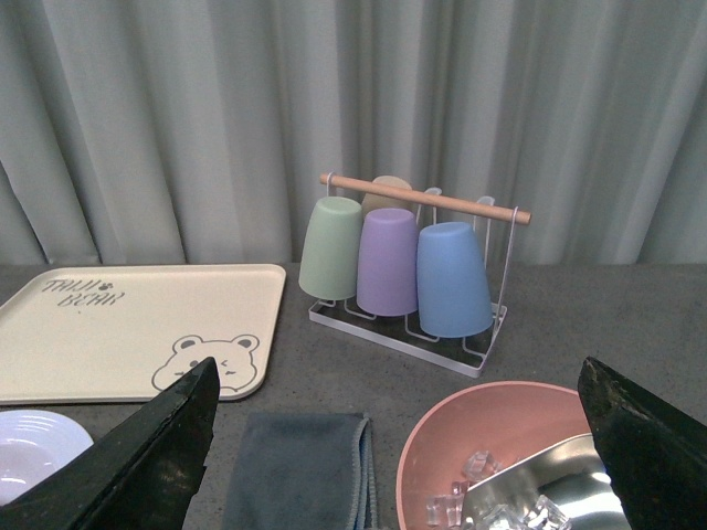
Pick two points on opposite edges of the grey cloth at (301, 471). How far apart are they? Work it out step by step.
Real size ~ 12.0 cm
Edge pixels: (234, 471), (372, 471)
Size in the image = 372 - 234 = 138 px
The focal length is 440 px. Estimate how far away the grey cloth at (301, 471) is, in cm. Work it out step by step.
Depth = focal length * real size / size in the image = 440 * 12.0 / 138 = 38.3 cm
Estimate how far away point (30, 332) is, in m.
0.573
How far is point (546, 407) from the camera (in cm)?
33.8
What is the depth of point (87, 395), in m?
0.468
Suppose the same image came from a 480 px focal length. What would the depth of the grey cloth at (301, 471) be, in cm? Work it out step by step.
Depth = focal length * real size / size in the image = 480 * 12.0 / 138 = 41.7 cm
